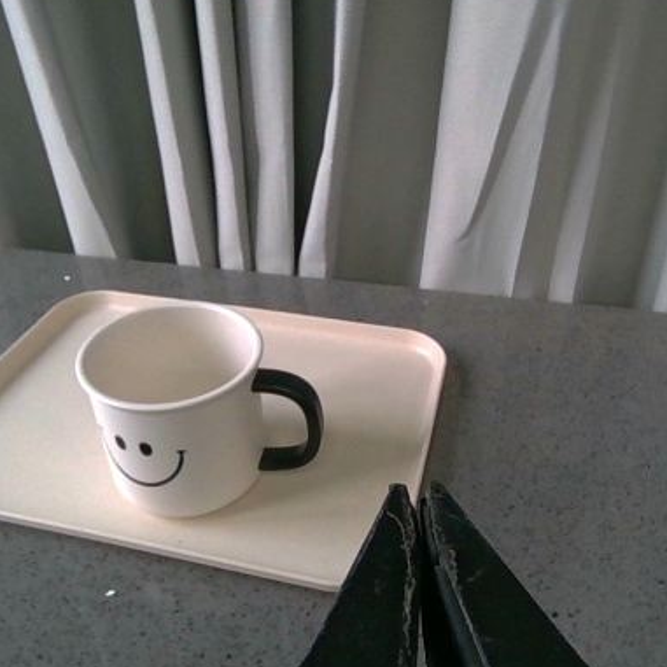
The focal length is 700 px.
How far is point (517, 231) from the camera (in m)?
0.53
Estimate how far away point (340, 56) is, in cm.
47.0
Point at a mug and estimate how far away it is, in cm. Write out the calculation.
Location: (172, 375)
Edge pixels: (169, 305), (236, 498)
Size in the image = √((236 - 169)² + (498 - 305)²) = 204 px
Actual size ≈ 11.4 cm
Distance from the camera = focal length × actual size / size in the image = 700 × 11.4 / 204 = 39.1 cm
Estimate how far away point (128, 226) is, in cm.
62.8
